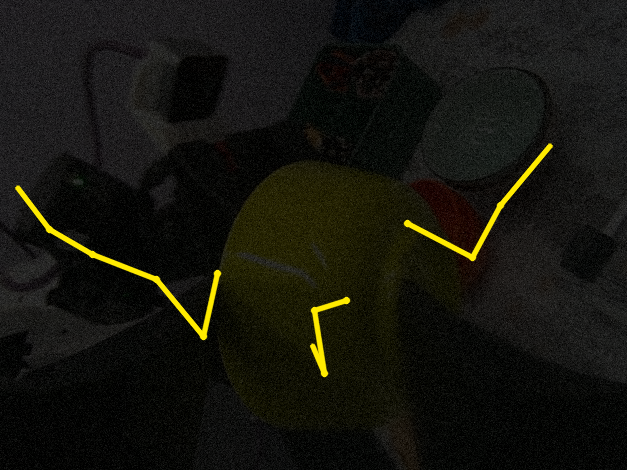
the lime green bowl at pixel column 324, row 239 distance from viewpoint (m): 0.14
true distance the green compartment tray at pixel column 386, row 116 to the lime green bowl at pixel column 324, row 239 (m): 0.40
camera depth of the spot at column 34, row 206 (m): 0.26
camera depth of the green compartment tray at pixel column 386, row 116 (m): 0.51
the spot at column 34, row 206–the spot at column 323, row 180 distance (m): 0.20
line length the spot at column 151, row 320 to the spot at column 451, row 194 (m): 0.32
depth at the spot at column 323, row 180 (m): 0.16
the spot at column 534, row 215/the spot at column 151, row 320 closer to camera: spot at column 151, row 320
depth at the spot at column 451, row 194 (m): 0.37
